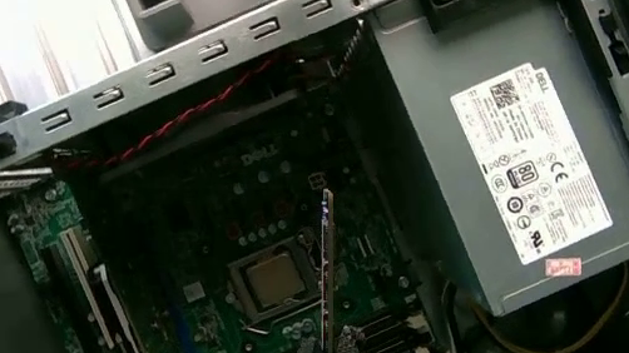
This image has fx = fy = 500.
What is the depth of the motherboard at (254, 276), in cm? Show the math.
Real size ≈ 24.5 cm
Edges: (67, 350), (392, 223)
Size in the image = √((392 − 67)² + (350 − 223)²) = 349 px
Depth = focal length × real size ÷ size in the image = 500 × 24.5 ÷ 349 = 35.1 cm
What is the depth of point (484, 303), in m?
0.216
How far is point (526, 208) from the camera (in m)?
0.208
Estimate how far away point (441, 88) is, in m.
0.207
